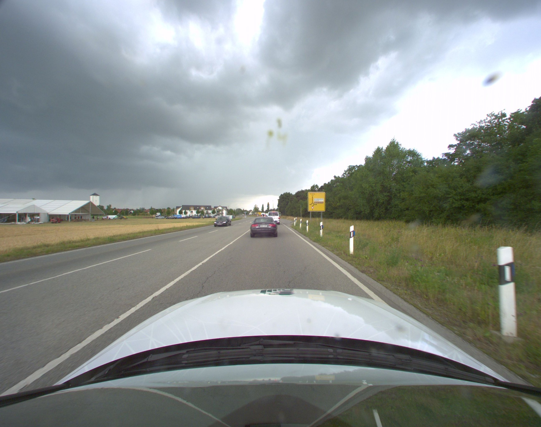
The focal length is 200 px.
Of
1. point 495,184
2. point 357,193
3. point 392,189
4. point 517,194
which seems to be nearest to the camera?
point 517,194

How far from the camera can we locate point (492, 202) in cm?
1268

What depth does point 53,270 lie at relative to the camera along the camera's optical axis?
6017mm

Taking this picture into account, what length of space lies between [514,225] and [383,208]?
12.9 meters

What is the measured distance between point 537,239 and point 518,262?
13.1 feet

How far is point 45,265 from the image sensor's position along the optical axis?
667 cm

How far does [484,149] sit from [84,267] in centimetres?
3287

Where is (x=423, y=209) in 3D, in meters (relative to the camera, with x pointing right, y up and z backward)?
(12.29, 0.23, -16.72)

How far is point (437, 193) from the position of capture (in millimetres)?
14239

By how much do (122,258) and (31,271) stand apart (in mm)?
2190

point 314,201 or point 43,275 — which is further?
point 314,201

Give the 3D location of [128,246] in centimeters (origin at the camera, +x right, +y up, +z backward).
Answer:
(-790, -181, -1095)

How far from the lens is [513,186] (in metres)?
11.4

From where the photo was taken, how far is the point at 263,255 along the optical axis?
756 cm

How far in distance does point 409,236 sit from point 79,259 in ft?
45.3

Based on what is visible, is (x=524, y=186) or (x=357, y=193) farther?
(x=357, y=193)

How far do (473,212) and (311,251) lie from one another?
1300cm

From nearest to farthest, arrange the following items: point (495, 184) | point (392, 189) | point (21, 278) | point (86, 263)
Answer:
point (21, 278) < point (86, 263) < point (495, 184) < point (392, 189)

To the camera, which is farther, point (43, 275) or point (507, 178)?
point (507, 178)

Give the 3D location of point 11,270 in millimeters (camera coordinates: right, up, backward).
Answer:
(-7938, -1744, -6110)

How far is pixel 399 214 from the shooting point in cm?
2292

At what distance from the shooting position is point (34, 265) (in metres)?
6.83

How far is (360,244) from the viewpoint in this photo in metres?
8.12
